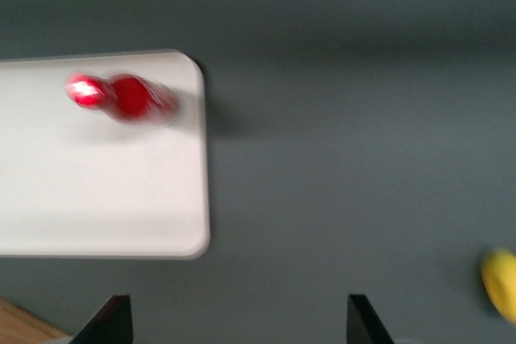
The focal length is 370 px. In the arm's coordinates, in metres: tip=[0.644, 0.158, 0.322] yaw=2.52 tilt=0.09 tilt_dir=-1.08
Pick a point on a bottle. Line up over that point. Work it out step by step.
Bottle: pixel (125, 99)
Spot straight below the gripper: (272, 194)
Gap right in the picture ≈ -0.131 m
Gap up in the picture ≈ 0.113 m
Picture right, in the arm's axes = (cos(yaw), sin(yaw)) = (cos(2.52), sin(2.52)) = (-0.813, 0.582)
Picture up, in the arm's axes = (-sin(yaw), cos(yaw)) = (-0.582, -0.813)
Move = gap right · picture right + gap up · picture up = -0.131 · (-0.813, 0.582) + 0.113 · (-0.582, -0.813) = (0.041, -0.168) m
New position = tip + move = (0.644, 0.158) + (0.041, -0.168) = (0.685, -0.010) m
Distance to move = √(0.041² + (-0.168)²) = 0.173 m
Lined up before the move (within 0.02 m)? 0.173 ≥ 0.02, so no
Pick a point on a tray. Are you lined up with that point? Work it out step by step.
Tray: pixel (74, 195)
Spot straight below the gripper: (272, 194)
Gap right in the picture ≈ -0.274 m
Gap up in the picture ≈ 0.003 m
Picture right, in the arm's axes = (cos(yaw), sin(yaw)) = (cos(2.52), sin(2.52)) = (-0.813, 0.582)
Picture up, in the arm's axes = (-sin(yaw), cos(yaw)) = (-0.582, -0.813)
Move = gap right · picture right + gap up · picture up = -0.274 · (-0.813, 0.582) + 0.003 · (-0.582, -0.813) = (0.221, -0.162) m
New position = tip + move = (0.644, 0.158) + (0.221, -0.162) = (0.865, -0.004) m
Distance to move = √(0.221² + (-0.162)²) = 0.274 m
Lined up (within 0.02 m)? 0.274 ≥ 0.02, so no
